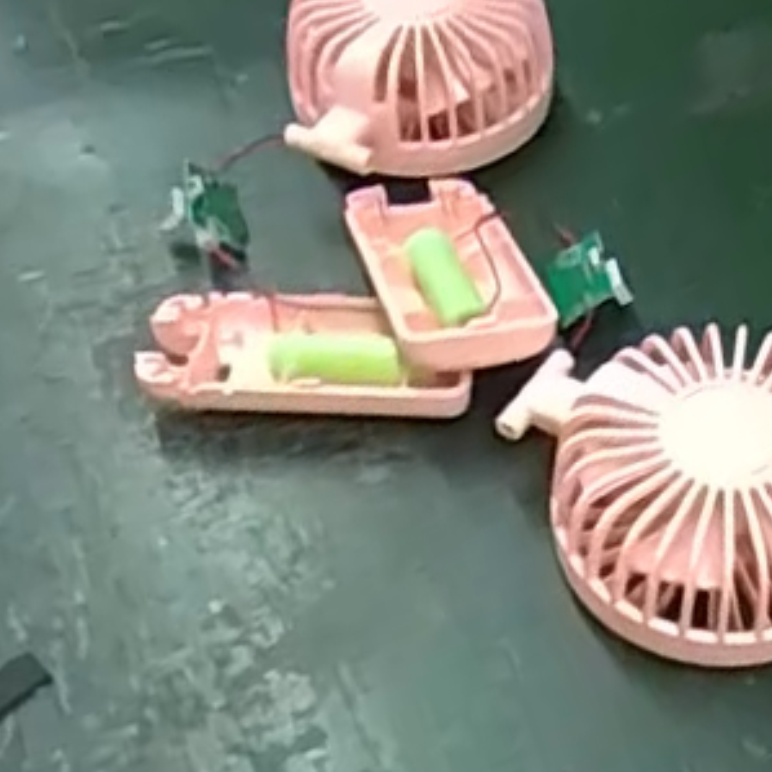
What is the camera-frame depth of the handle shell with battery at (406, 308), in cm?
44.1
